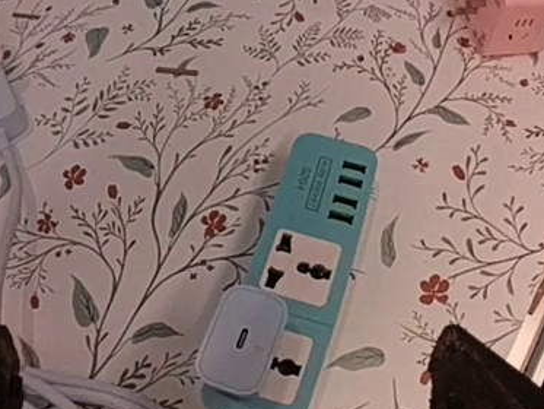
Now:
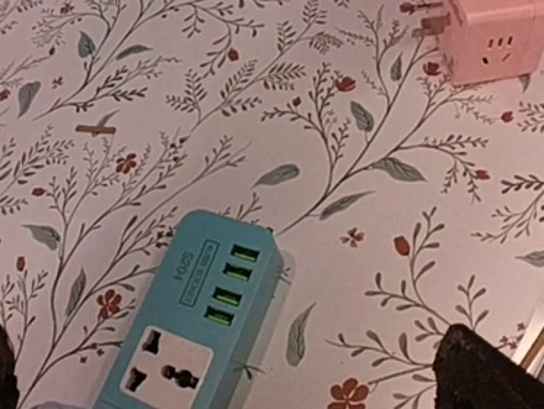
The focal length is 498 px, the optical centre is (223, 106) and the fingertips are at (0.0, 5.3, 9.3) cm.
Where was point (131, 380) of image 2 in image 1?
[269, 278]
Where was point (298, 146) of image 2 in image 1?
[367, 93]
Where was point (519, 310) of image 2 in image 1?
out of view
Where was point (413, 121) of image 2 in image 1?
[454, 80]
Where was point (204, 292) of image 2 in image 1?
[325, 199]
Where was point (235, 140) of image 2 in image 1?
[313, 86]
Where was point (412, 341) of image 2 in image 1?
[475, 244]
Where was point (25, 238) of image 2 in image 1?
[114, 168]
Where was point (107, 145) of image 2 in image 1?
[191, 85]
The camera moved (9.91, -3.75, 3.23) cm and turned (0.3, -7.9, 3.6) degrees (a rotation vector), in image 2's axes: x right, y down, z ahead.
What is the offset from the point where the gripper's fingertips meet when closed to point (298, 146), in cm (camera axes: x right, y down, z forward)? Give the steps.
Match in image 1: (367, 93)
Lens distortion: small
With the camera's turn undone = (367, 93) rotated by (-0.3, 7.9, -3.6) degrees = (444, 83)
Disparity in x = 444 - 298 = 146 px
Pixels from centre = 444 - 223 = 221 px
Depth = (focal length * move right - pixels from centre * move ahead) / disparity = (498 * 9.91 - 221 * 3.23) / 146 = (4935.18 - 713.83) / 146 = 4221.35 / 146 = 28.9 cm
Right of the camera = (x - centre x) * depth / focal length = (298 - 223) * 28.9 / 498 = 4.4 cm
Down from the camera = (y - centre y) * depth / focal length = (146 - 106) * 28.9 / 498 = 2.3 cm
From the fingertips = (right, down, depth) - fingertips = (4.4, 2.3, 28.9) - (0.0, 5.3, 9.3) = (4.4, -3.0, 19.6) cm
Between the fingers? no
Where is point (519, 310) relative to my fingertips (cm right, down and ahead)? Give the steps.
Match in image 1: out of view, so can't triangulate
Depth: about 19.6 cm
Right of the camera: about 14.2 cm
Down from the camera: about 9.8 cm
From the fingertips = (right, down, depth) - fingertips = (14.2, 9.8, 19.6) - (0.0, 5.3, 9.3) = (14.2, 4.5, 10.3) cm
Between the fingers? no
